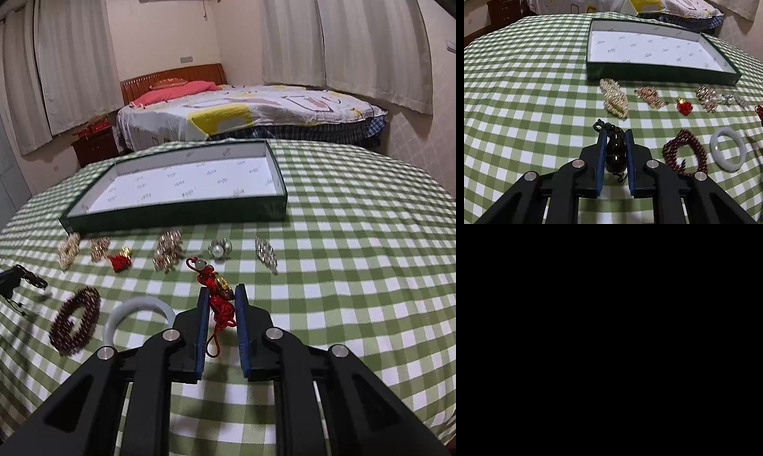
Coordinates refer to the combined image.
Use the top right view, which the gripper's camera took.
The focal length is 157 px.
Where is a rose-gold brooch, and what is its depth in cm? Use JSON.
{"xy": [650, 96], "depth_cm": 23.0}
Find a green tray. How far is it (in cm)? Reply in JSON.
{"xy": [662, 72], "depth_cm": 24.4}
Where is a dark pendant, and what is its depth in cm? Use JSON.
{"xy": [615, 152], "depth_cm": 10.8}
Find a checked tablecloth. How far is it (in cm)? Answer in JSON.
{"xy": [515, 109], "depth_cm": 18.8}
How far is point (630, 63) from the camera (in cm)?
22.5
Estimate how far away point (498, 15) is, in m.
1.35
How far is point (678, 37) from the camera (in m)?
0.41
